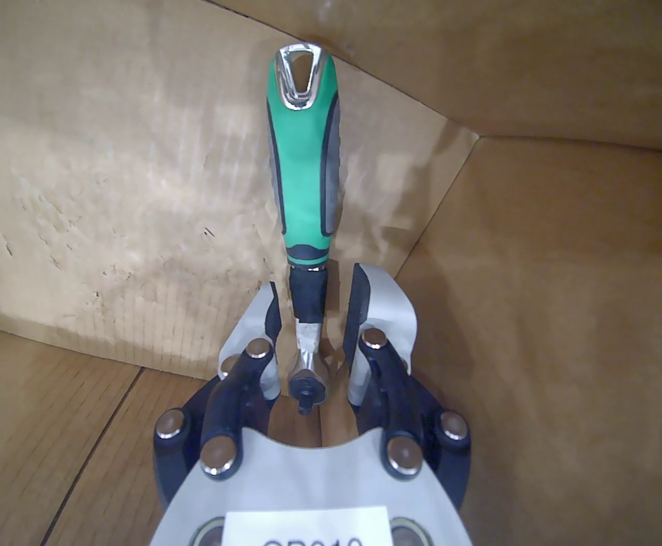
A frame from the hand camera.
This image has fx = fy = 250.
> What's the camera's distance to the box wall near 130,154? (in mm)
123 millimeters, roughly.
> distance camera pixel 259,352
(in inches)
Maybe 3.4 inches.
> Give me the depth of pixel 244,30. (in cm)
The camera is 10.4 centimeters from pixel 244,30.
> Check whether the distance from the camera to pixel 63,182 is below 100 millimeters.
nope
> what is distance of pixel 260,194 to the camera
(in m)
0.138 meters or so.
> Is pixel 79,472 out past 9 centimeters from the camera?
yep
